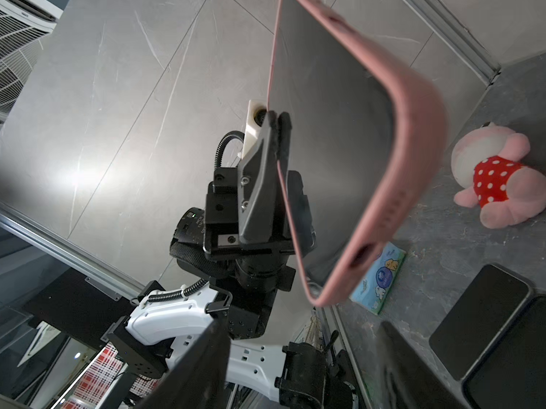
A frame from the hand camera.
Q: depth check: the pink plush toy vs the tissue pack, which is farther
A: The tissue pack.
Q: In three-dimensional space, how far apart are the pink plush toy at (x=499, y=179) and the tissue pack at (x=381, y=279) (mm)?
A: Around 270 millimetres.
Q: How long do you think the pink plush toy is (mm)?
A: Around 160 millimetres.
